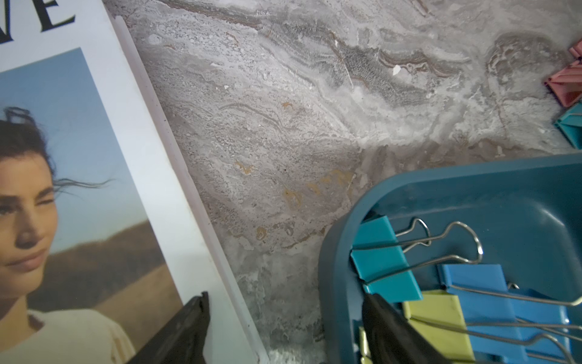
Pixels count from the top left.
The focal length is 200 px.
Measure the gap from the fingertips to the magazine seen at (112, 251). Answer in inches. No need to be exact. About 3 in.
